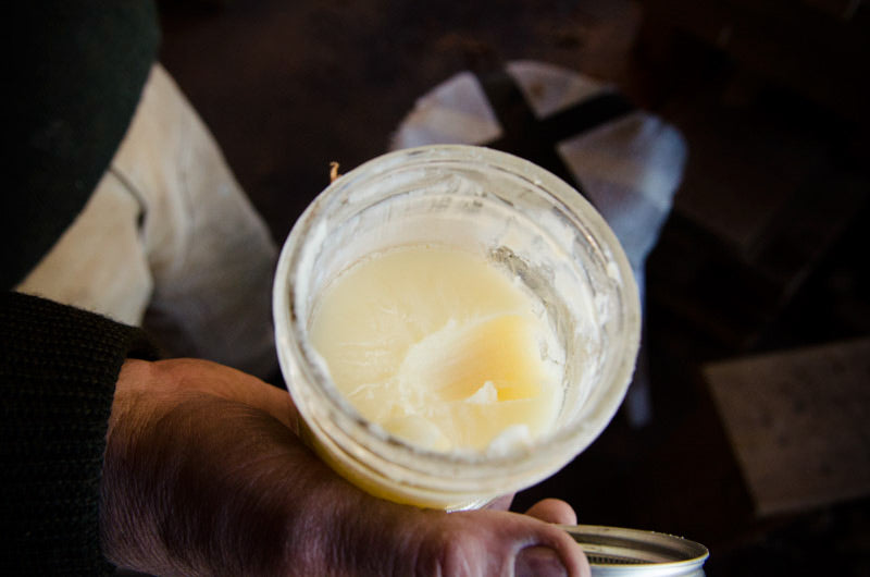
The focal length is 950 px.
farthest of the metal jar lid and the jar rim:
metal jar lid
measured distance the jar rim at (377, 436) to the metal jar lid at (637, 552) (mm):
82
required jaw opening for the jar rim (mm):
82
